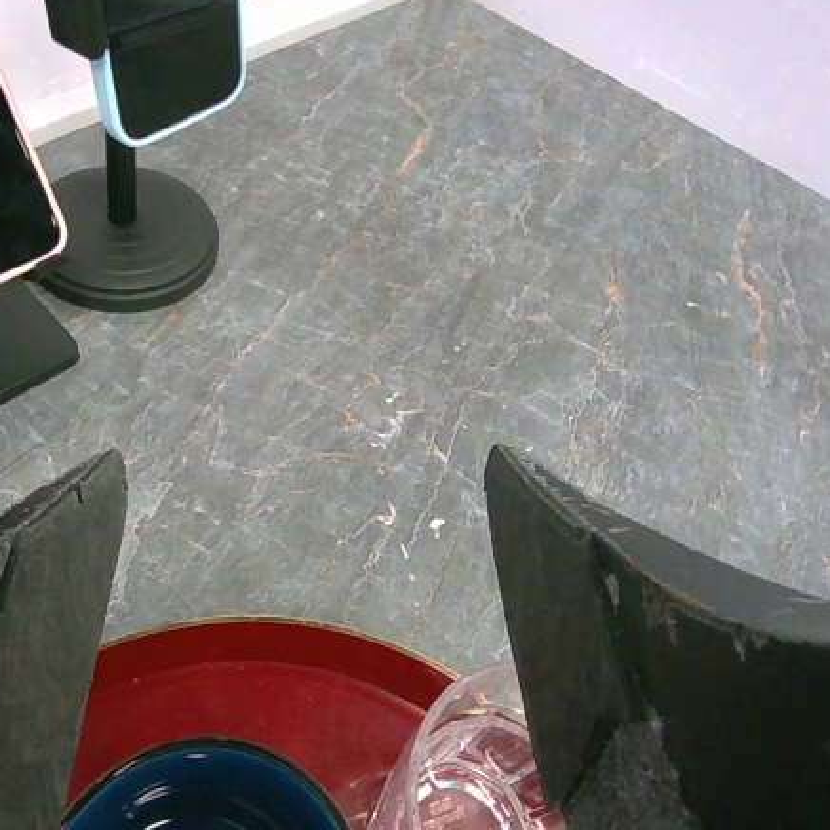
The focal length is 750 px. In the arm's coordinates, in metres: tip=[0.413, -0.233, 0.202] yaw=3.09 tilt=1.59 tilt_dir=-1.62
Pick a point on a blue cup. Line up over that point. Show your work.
Blue cup: pixel (197, 783)
Going straight down, the gripper lands at: (251, 731)
Error right in the picture ≈ -0.018 m
Error up in the picture ≈ -0.035 m
Picture right, in the arm's axes = (cos(yaw), sin(yaw)) = (cos(3.09), sin(3.09)) = (-0.999, 0.052)
Picture up, in the arm's axes = (-sin(yaw), cos(yaw)) = (-0.052, -0.999)
Move = error right × picture right + error up × picture up = -0.018 × (-0.999, 0.052) + (-0.035) × (-0.052, -0.999) = (0.020, 0.034) m
Target = tip + move = (0.413, -0.233) + (0.020, 0.034) = (0.433, -0.199) m
Distance to move = √(0.020² + 0.034²) = 0.039 m
Already lined up (within 0.02 m)? 0.039 ≥ 0.02, so no
